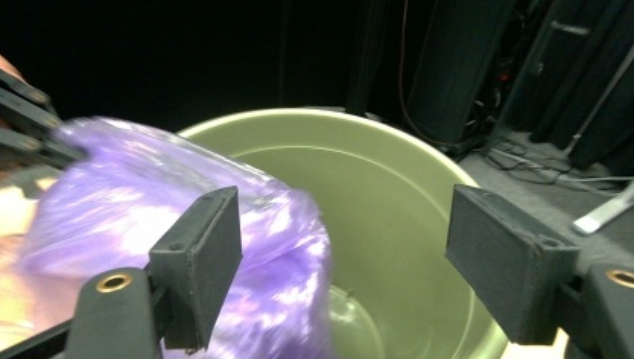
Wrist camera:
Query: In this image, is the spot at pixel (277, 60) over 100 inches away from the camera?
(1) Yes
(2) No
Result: 2
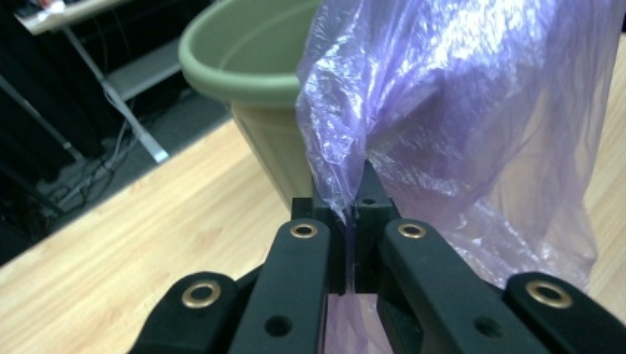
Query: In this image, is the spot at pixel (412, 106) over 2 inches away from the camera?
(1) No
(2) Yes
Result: 2
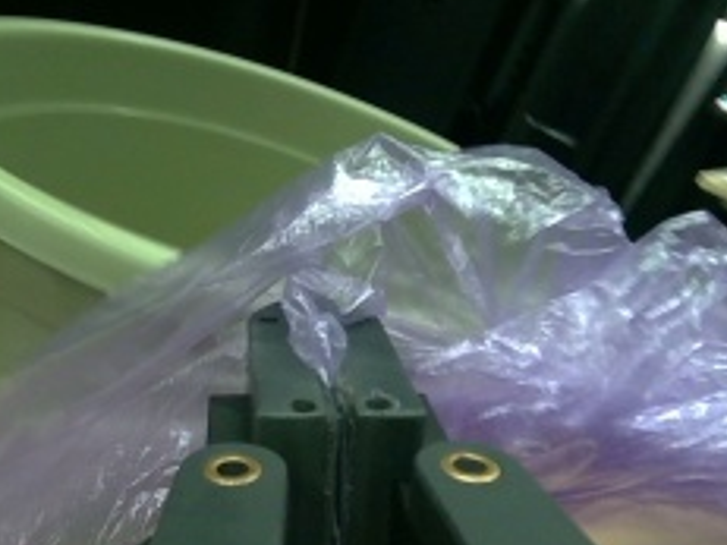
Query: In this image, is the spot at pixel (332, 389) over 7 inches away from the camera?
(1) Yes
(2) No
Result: 2
